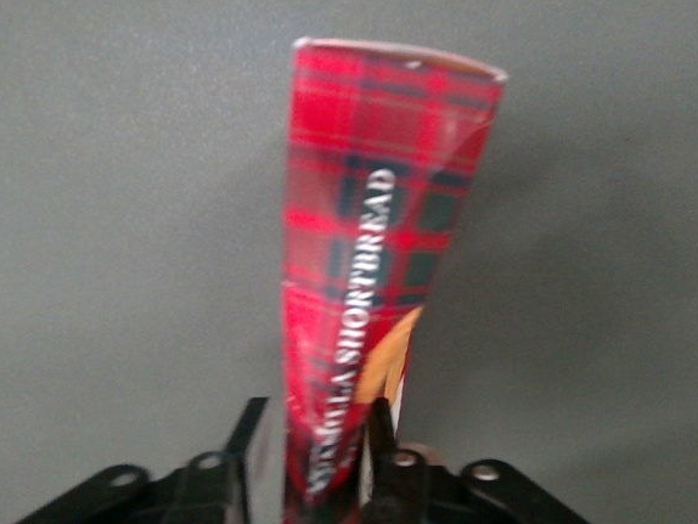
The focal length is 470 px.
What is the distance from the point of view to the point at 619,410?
21.9 cm

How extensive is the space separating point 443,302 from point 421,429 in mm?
66

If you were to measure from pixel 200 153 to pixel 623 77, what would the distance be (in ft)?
0.547

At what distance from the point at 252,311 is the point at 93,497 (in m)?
0.115

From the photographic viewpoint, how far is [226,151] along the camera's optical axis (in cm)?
19.1

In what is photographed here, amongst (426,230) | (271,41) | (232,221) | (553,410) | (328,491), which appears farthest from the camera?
(553,410)

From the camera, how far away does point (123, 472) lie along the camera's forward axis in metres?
0.109

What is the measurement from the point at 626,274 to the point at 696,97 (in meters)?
0.072

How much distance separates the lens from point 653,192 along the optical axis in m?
0.190

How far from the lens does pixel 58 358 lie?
8.71 inches

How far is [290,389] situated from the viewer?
5.52 inches

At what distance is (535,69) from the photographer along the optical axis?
0.179 metres

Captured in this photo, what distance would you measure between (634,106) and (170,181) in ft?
0.610

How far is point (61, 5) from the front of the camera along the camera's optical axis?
17.8cm

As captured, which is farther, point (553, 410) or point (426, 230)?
point (553, 410)

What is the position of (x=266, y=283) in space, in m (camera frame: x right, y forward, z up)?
(-0.036, 0.207, -0.010)

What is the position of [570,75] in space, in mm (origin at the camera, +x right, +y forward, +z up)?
(84, 179, 70)

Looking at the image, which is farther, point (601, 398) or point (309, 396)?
point (601, 398)

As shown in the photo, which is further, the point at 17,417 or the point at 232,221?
the point at 17,417

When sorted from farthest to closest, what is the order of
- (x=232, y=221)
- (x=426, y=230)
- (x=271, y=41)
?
1. (x=232, y=221)
2. (x=271, y=41)
3. (x=426, y=230)

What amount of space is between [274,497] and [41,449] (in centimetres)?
12.1

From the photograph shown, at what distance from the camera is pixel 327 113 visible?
4.33 inches

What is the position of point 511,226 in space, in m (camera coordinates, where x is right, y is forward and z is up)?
(0.067, 0.196, 0.015)
